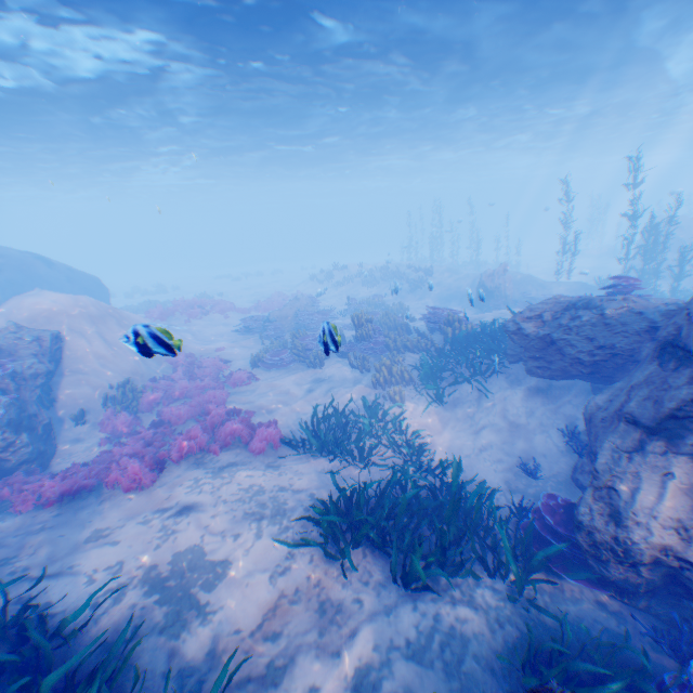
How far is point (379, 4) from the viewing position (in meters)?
11.8

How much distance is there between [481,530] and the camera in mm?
7082

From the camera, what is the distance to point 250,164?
3700cm

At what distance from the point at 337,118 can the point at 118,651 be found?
1083 inches

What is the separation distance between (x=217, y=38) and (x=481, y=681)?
19.2 m

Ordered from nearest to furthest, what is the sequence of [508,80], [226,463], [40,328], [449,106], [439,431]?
[226,463] < [439,431] < [40,328] < [508,80] < [449,106]

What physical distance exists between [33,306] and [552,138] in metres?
44.3

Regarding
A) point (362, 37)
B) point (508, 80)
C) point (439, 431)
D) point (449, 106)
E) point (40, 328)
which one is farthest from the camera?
point (449, 106)

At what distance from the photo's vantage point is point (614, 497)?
545 cm

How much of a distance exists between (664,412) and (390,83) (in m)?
20.1

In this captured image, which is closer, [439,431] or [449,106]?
[439,431]

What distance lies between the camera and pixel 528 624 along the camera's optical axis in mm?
4797

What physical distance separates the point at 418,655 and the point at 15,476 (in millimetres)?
9902

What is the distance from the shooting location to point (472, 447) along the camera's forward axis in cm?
948

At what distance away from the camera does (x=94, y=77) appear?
15.3 meters

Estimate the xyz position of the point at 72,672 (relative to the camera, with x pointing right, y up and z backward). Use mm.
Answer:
(-3379, -4019, -4266)

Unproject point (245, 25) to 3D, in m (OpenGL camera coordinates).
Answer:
(-3.61, 11.44, -12.34)

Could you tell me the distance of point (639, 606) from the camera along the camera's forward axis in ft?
17.9

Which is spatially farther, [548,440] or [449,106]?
[449,106]

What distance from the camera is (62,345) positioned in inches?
485

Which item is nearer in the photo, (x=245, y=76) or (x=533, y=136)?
(x=245, y=76)

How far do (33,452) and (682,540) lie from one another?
45.0 feet

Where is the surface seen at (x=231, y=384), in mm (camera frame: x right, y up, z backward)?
(-4628, -1543, -13906)
